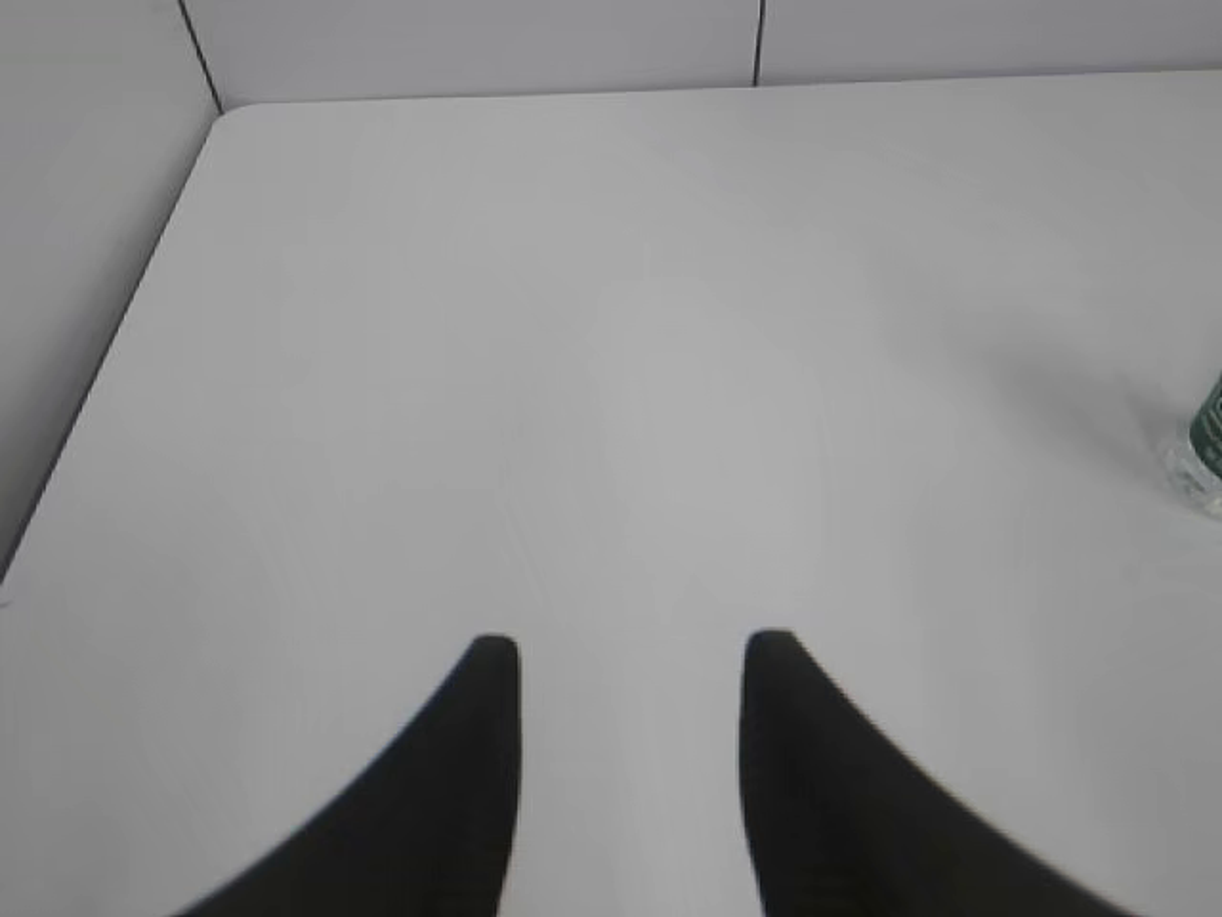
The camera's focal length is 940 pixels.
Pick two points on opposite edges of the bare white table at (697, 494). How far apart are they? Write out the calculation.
Actual span ≈ 53.6 cm
Opposite edges: (46, 494), (1177, 494)
Span in the image = 1177 - 46 = 1131 px
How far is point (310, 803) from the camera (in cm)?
35.6
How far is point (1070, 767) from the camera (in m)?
0.35
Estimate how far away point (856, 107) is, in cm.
67.7
